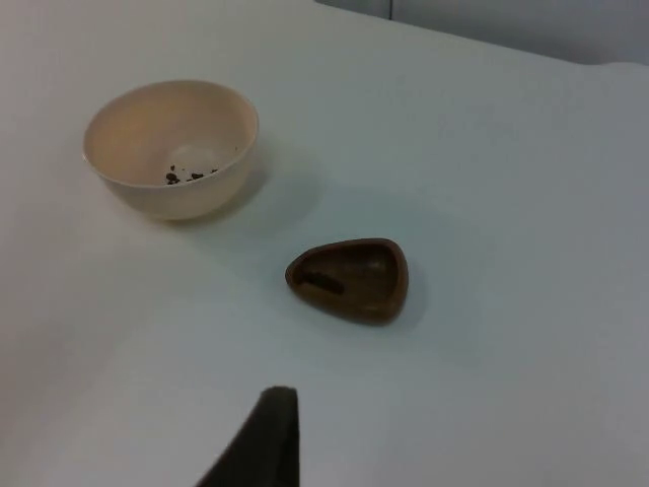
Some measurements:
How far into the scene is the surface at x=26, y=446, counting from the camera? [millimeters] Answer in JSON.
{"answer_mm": 416}
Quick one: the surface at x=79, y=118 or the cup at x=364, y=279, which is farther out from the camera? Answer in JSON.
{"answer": "surface at x=79, y=118"}
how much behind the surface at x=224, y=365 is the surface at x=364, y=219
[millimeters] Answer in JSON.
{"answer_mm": 93}
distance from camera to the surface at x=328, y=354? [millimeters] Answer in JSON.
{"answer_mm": 455}
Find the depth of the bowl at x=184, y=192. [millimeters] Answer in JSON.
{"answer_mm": 486}
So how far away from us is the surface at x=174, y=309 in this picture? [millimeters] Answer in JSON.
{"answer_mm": 486}
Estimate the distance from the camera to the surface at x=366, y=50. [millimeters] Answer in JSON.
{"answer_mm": 725}
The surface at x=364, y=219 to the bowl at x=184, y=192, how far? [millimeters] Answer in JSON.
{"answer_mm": 158}
